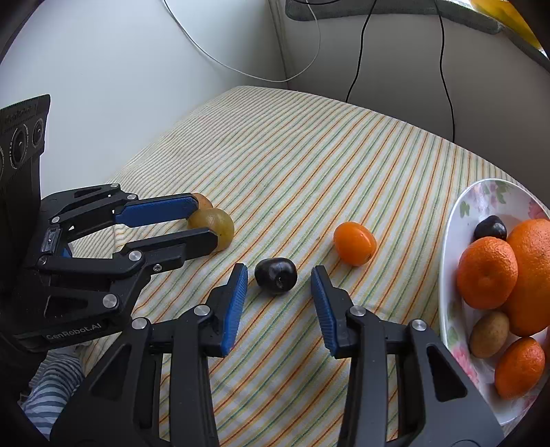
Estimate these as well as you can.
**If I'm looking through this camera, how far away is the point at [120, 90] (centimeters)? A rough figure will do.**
approximately 22 centimeters

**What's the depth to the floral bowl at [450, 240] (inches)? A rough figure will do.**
approximately 3 inches

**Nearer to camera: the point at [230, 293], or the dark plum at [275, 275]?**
the point at [230, 293]

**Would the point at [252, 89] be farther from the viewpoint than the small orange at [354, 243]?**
yes

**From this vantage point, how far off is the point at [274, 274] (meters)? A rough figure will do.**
approximately 0.11 meters

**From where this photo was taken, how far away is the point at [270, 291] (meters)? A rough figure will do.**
approximately 0.11 meters

